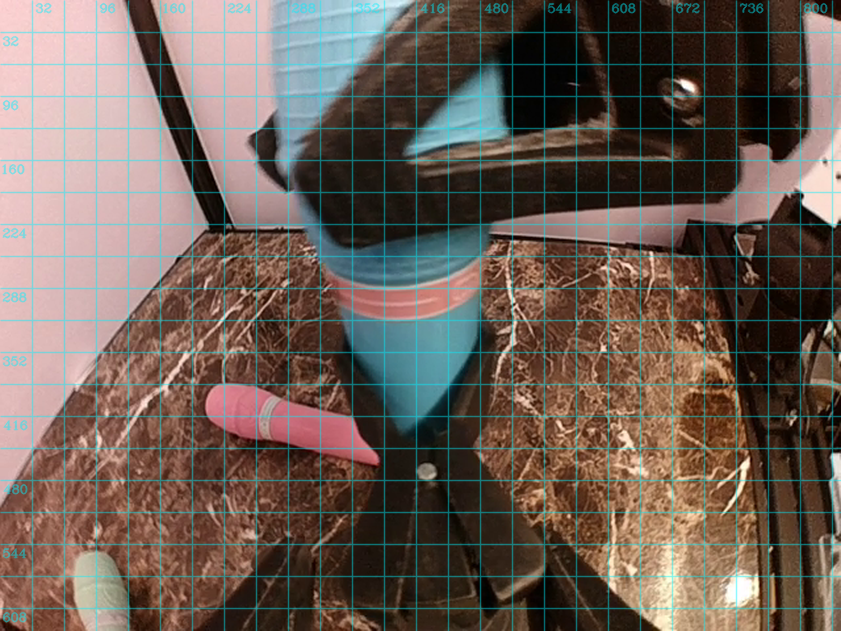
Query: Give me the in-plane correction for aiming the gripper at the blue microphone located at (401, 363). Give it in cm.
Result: left 0.4; up 3.7
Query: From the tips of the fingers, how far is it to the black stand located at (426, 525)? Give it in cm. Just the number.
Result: 1.8
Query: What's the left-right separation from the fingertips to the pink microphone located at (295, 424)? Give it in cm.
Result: left 9.3
